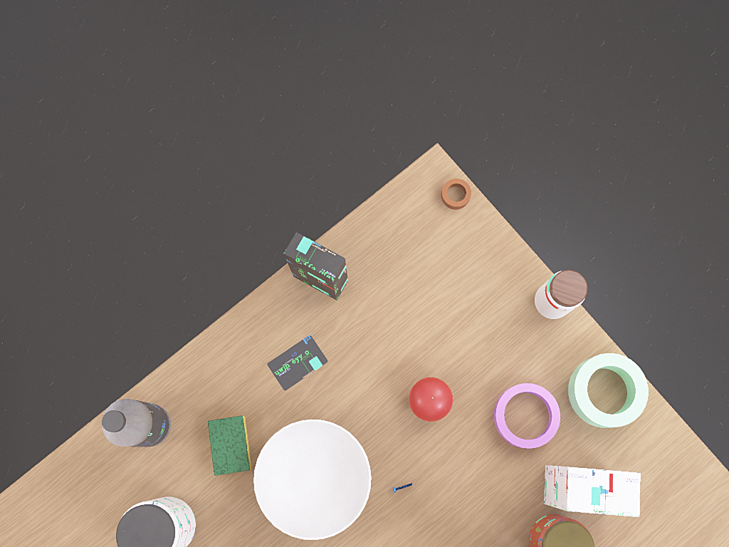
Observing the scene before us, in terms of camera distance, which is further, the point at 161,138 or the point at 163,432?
the point at 161,138

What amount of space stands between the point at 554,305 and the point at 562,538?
344mm

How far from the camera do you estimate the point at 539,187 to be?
250.0 cm

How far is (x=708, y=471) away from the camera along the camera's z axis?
143.1cm

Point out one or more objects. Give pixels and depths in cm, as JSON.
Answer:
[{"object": "bottle", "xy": [135, 423], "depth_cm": 127.8}, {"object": "box", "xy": [317, 266], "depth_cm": 131.2}]

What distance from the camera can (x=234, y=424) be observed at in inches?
55.94

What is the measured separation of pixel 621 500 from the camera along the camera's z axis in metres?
1.26

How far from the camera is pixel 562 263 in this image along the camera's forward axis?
2459mm

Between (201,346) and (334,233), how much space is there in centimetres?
28.8

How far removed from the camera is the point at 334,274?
51.57 inches

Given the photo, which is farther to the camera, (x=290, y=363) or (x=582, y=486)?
(x=290, y=363)

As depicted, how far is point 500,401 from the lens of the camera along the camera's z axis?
4.691 feet

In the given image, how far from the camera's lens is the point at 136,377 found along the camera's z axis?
7.895 ft

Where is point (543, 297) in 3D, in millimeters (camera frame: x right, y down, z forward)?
(280, 37, 1406)

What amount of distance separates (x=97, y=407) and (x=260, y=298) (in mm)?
1097

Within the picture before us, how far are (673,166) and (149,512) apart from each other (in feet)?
5.96

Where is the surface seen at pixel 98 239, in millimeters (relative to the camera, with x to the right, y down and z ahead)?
(-734, -93, 2480)

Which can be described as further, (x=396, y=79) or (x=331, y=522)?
(x=396, y=79)
